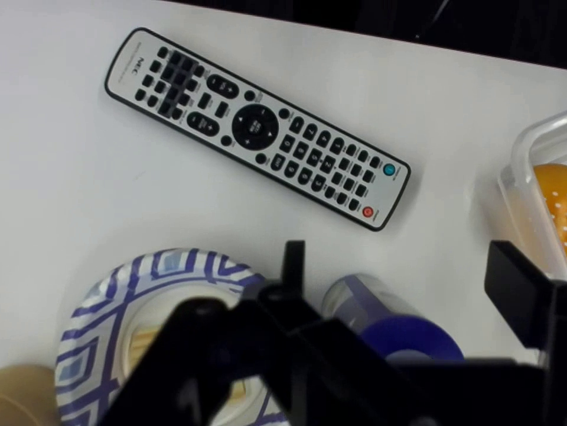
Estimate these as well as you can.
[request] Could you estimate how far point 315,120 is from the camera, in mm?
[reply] ~287 millimetres
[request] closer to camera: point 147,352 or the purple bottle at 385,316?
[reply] Point 147,352
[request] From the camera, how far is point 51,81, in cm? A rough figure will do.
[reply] ~31 centimetres
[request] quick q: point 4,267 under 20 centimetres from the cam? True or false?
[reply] False
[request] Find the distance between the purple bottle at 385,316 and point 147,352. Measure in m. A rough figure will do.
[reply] ~0.10 metres
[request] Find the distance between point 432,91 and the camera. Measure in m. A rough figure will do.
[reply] ~0.31 metres
